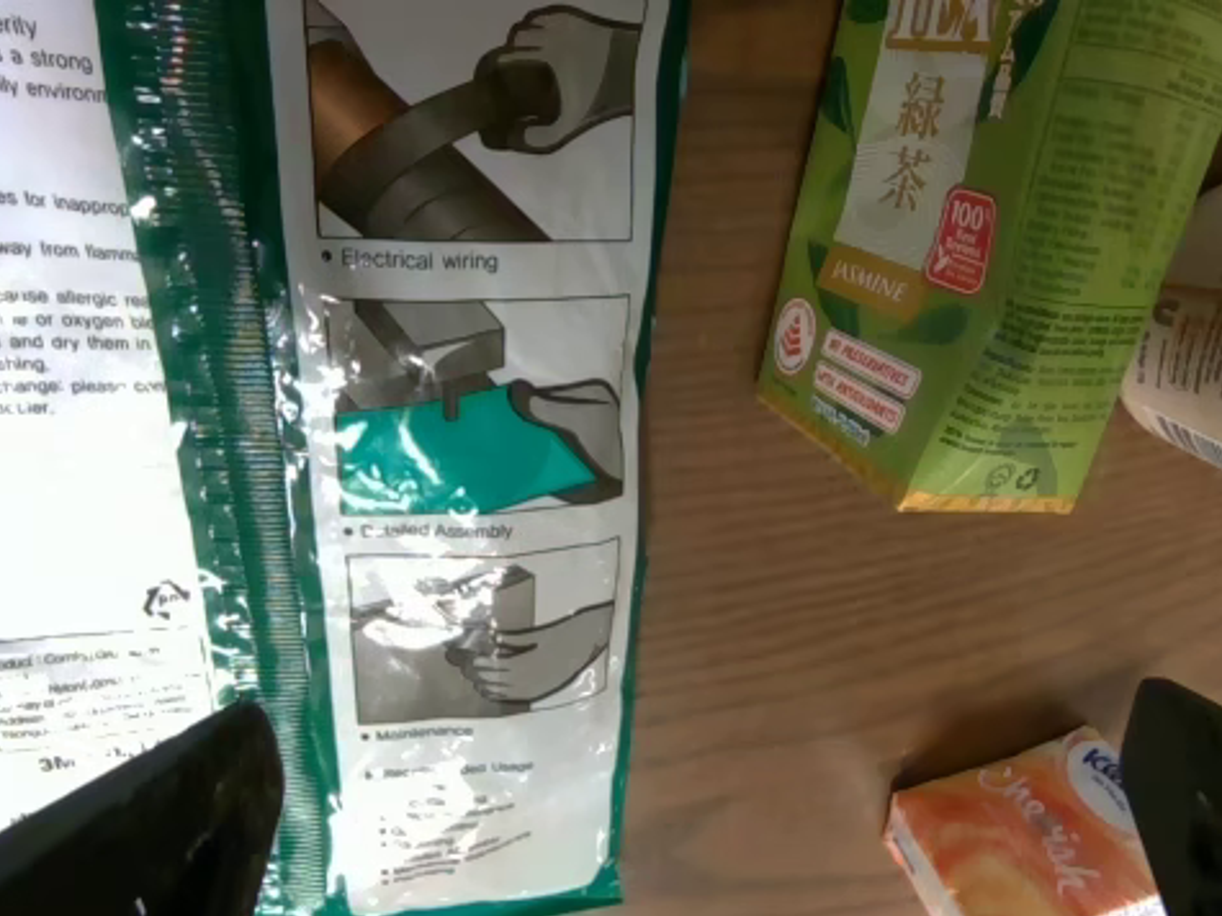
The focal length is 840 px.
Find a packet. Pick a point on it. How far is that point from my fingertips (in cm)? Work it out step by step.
Where the fingertips would meet: at (682, 765), depth ≈ 9.5 cm
Packet: at (1020, 114), depth ≈ 11.6 cm
Forward = object depth - fingertip depth = 11.6 - 9.5 = 2.1 cm
Right of the fingertips ≈ 4.7 cm
Down from the fingertips ≈ -8.3 cm
Straight-line distance = √(forward² + right² + down²) = √(2.1² + 4.7² + (-8.3)²) = 9.8 cm
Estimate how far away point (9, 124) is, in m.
0.112
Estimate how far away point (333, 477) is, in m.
0.142
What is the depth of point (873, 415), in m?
0.139
